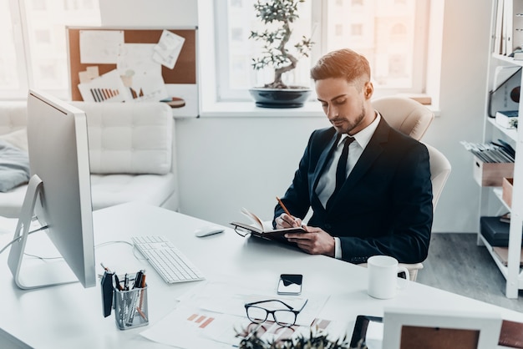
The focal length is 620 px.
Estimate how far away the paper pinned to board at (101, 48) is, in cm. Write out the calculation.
Edges: (79, 43), (124, 43)
Actual size ≈ 26.8 cm
Apparent size = 124 - 79 = 45 px
Depth = focal length · actual size / apparent size = 620 · 26.8 / 45 = 369.2 cm
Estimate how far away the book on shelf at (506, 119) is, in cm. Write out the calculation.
Edges: (495, 119), (517, 119)
Actual size ≈ 11.2 cm
Apparent size = 517 - 495 = 22 px
Depth = focal length · actual size / apparent size = 620 · 11.2 / 22 = 315.6 cm
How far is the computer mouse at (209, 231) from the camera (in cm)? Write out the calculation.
Edges: (194, 235), (223, 228)
Actual size ≈ 9.7 cm
Apparent size = √((223 - 194)² + (235 - 228)²) = 30 px
Depth = focal length · actual size / apparent size = 620 · 9.7 / 30 = 200.5 cm
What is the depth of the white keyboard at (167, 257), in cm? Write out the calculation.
Edges: (131, 237), (203, 279)
Actual size ≈ 24.0 cm
Apparent size = √((203 - 131)² + (279 - 237)²) = 83 px
Depth = focal length · actual size / apparent size = 620 · 24.0 / 83 = 179.3 cm
